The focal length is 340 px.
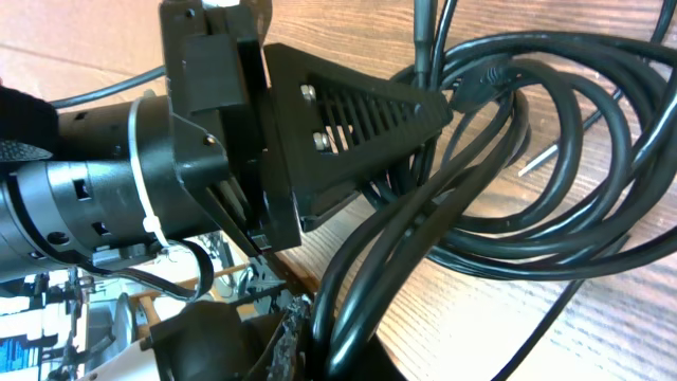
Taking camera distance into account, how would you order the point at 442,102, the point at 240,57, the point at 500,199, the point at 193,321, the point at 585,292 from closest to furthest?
the point at 240,57 → the point at 442,102 → the point at 585,292 → the point at 500,199 → the point at 193,321

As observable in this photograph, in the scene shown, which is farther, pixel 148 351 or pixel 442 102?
pixel 148 351

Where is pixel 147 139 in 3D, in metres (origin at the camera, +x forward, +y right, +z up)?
(0.107, -0.059, 0.016)

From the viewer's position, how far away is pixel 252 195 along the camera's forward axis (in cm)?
11.2

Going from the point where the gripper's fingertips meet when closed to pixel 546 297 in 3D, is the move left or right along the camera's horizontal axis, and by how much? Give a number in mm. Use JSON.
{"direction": "right", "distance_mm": 138}

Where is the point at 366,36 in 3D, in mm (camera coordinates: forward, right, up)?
(344, 31, 153)

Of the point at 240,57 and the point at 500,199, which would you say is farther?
the point at 500,199

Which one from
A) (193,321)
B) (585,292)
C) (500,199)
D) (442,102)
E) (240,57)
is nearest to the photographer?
(240,57)

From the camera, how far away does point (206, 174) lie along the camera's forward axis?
83mm

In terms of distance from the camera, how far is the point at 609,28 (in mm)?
199

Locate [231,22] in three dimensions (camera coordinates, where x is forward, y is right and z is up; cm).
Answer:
(10.5, -3.2, 5.1)

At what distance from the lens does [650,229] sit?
0.607 feet

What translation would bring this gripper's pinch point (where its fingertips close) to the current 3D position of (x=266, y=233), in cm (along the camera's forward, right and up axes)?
(3.2, -2.5, 1.8)

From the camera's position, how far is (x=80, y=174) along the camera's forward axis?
10.4 cm

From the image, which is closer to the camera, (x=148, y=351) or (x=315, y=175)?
(x=315, y=175)

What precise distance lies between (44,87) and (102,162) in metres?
0.68

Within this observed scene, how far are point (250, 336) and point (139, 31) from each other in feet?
2.00

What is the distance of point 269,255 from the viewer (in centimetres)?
43.2

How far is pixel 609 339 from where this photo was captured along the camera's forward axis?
197mm

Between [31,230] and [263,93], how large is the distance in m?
0.08

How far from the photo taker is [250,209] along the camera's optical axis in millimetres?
113

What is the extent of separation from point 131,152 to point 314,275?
0.32m

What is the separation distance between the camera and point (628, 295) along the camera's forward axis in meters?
0.19

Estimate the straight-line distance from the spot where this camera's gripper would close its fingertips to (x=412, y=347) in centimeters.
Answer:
23.9

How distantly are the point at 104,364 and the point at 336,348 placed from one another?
281mm

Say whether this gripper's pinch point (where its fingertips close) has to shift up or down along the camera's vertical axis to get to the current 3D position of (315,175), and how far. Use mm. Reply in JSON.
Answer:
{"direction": "up", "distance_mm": 39}
